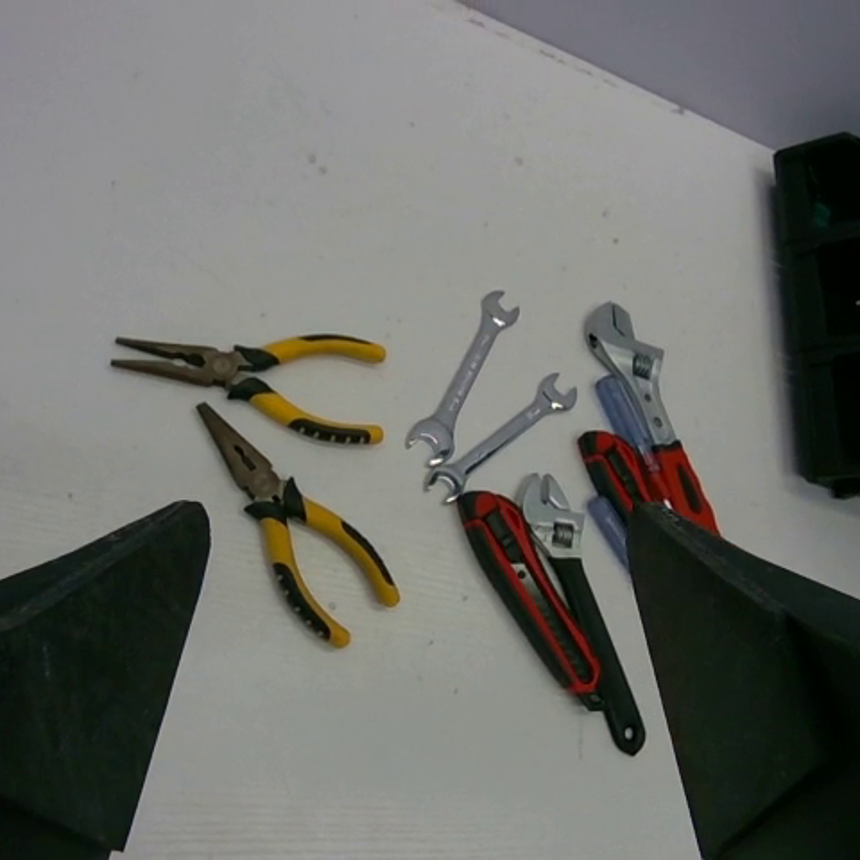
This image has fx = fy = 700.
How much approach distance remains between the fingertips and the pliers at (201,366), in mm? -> 216 millimetres
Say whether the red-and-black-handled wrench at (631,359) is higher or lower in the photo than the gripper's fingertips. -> higher
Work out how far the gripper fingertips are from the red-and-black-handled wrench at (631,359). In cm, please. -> 44 centimetres
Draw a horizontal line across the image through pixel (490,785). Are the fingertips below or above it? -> above
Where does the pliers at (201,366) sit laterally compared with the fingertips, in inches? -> left 5 inches
